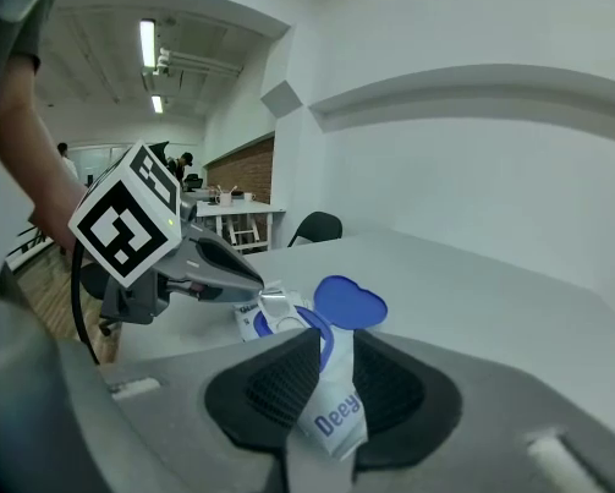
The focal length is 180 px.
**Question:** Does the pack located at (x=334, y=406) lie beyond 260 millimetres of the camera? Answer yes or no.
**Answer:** no

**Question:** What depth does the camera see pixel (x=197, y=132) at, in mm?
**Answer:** around 4717 millimetres

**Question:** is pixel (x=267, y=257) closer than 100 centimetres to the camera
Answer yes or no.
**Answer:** yes

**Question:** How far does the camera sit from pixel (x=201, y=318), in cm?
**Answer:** around 25.2 centimetres

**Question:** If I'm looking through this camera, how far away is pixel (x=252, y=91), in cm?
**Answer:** around 184.6 centimetres

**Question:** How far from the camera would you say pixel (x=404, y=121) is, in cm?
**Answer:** around 70.2 centimetres

